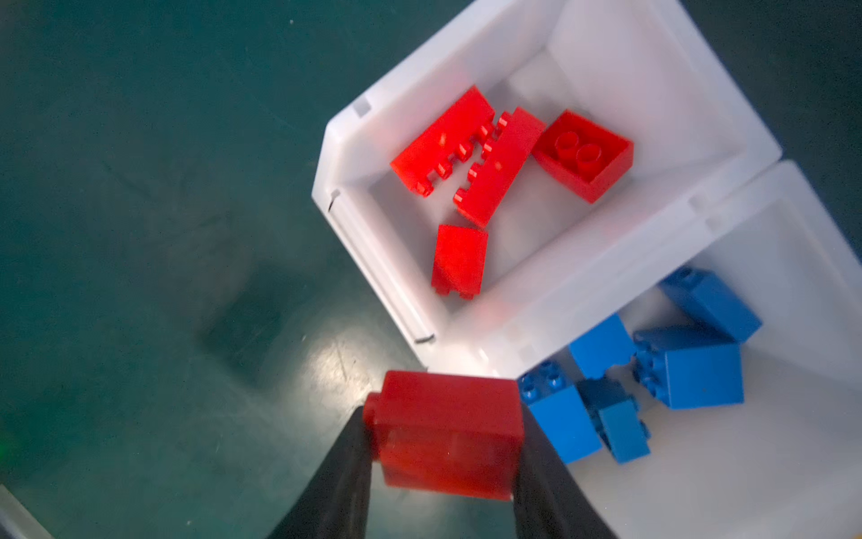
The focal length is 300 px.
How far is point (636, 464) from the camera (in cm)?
17.8
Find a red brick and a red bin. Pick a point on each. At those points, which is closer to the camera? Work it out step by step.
Red brick: at (448, 415), depth ~ 7.8 cm
Red bin: at (329, 153), depth ~ 14.8 cm
Comparison: 7.8 < 14.8
Answer: red brick
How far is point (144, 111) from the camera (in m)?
0.226
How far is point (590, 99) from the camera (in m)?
0.190
